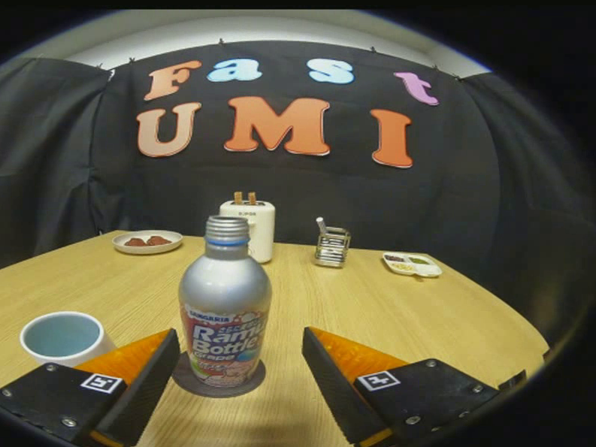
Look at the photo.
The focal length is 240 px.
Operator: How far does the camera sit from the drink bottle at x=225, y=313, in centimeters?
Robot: 14.0cm
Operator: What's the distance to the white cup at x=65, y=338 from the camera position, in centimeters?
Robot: 10.5cm
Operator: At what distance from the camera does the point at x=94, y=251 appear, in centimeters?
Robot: 50.8cm
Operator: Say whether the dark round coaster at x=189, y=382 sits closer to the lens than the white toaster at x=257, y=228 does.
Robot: yes
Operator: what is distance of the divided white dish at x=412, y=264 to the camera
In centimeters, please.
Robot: 58.9cm
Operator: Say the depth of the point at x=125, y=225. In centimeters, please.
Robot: 86.5cm
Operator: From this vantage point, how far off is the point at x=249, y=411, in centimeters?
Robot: 14.6cm
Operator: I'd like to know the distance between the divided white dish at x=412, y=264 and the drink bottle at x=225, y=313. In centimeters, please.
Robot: 57.7cm
